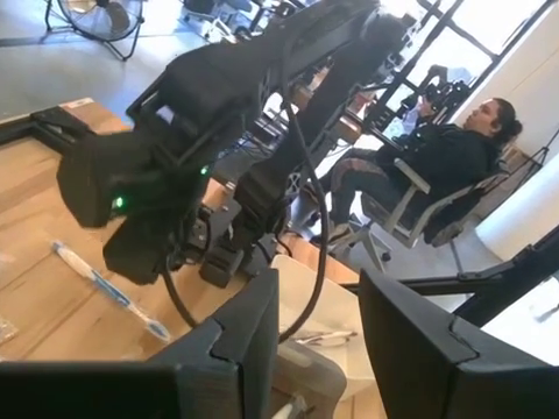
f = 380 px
Query: How far is it from the surface at [446, 290] over to the surface at [507, 146]? Round it.
Result: 178 cm
Query: How far is it from the surface at [151, 30] over to the surface at [546, 155]? Round it.
Result: 431 cm
Query: How far is it from the surface at [348, 205] over to the surface at [386, 244]? Round it.
Result: 64 cm
Query: Camera-wise, the surface at [288, 380] or the surface at [151, 30], which is closer?
Result: The surface at [288, 380]
Query: Looking at this photo, is the surface at [386, 244] farther from the camera than the surface at [546, 155]?
Result: No
